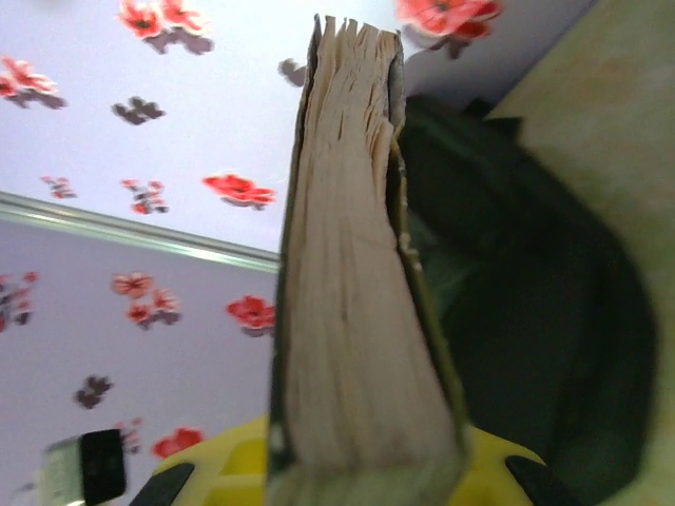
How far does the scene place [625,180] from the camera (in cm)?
30.2

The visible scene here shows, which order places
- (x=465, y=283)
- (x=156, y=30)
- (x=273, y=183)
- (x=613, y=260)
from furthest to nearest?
(x=273, y=183), (x=156, y=30), (x=465, y=283), (x=613, y=260)

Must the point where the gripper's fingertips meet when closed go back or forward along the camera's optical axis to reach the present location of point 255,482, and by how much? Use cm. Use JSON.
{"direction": "back", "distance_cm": 3.4}

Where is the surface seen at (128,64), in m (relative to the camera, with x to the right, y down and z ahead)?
(-0.254, -0.226, 0.485)

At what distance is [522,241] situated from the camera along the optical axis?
0.998 ft

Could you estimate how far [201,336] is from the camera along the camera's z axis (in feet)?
2.59

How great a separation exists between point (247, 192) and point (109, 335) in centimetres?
35.8

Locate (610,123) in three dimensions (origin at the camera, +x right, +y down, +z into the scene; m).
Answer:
(0.216, -0.104, 0.325)

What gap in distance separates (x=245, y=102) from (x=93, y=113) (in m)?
0.22

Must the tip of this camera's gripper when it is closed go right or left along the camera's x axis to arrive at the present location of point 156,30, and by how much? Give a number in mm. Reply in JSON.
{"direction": "left", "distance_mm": 203}

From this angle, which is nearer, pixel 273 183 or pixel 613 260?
pixel 613 260

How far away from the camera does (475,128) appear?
366 mm

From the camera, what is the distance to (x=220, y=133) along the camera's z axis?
578mm

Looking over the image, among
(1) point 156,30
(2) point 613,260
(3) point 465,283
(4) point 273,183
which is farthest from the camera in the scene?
(4) point 273,183

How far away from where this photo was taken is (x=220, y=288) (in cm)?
84.3

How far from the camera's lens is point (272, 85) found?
1.646ft

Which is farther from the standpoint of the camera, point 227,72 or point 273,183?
point 273,183

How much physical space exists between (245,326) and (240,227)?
200 mm

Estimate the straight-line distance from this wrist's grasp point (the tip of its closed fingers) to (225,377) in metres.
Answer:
0.74

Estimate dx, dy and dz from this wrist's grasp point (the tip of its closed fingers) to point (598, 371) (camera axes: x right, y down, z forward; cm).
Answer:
(15.2, 3.4, 15.0)

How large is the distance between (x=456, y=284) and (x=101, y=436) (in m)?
0.29

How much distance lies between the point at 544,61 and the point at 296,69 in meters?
0.27

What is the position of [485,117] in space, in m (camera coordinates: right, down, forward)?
(0.175, -0.164, 0.492)

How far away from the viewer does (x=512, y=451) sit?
0.06m

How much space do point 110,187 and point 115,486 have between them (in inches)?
22.74

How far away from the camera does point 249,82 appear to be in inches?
19.70

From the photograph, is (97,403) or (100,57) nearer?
(100,57)
